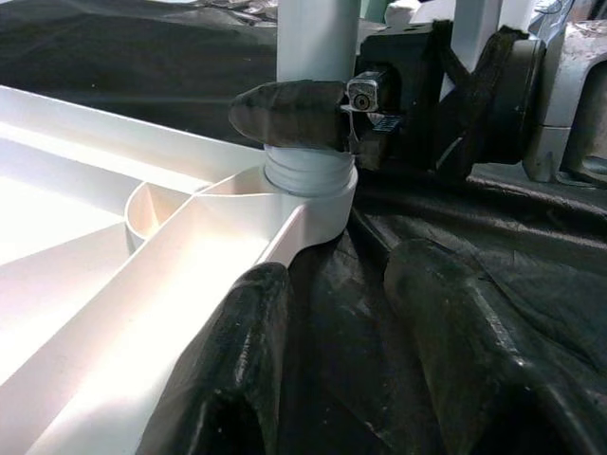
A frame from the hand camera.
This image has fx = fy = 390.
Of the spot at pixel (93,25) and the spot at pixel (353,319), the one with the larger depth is the spot at pixel (93,25).
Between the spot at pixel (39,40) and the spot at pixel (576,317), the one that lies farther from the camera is the spot at pixel (39,40).
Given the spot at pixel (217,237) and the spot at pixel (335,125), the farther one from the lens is the spot at pixel (217,237).
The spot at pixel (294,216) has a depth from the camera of sixteen centimetres.
